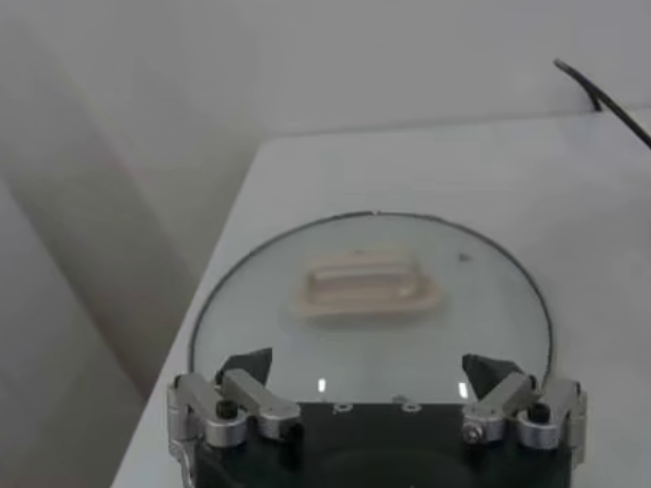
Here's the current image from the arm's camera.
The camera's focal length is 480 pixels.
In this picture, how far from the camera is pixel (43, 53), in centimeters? About 59.3 centimeters
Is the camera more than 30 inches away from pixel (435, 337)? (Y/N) N
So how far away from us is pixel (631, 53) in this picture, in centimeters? About 55.1 centimeters
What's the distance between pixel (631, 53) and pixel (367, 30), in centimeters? About 31.9 centimeters
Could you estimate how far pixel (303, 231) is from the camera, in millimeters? About 465 millimeters
